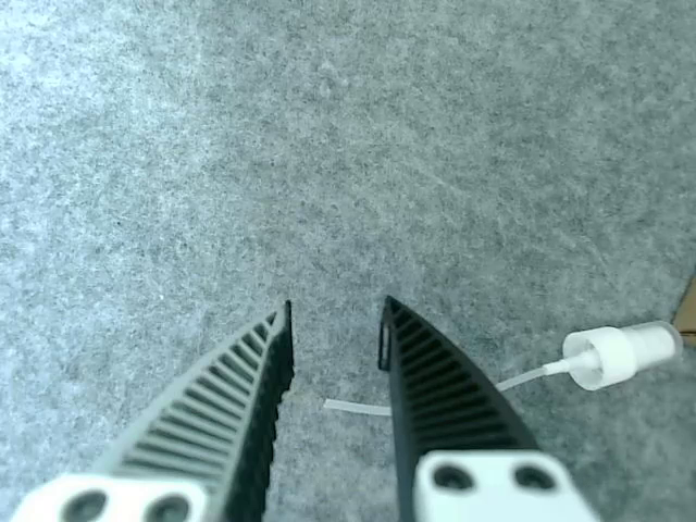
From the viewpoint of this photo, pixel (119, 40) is 23 centimetres away.
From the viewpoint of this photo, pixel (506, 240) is 23 centimetres away.
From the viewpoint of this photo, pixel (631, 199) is 24 centimetres away.
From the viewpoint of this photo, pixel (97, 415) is 20 centimetres away.
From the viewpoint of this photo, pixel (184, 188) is 22 centimetres away.
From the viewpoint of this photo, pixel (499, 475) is 8 centimetres away.
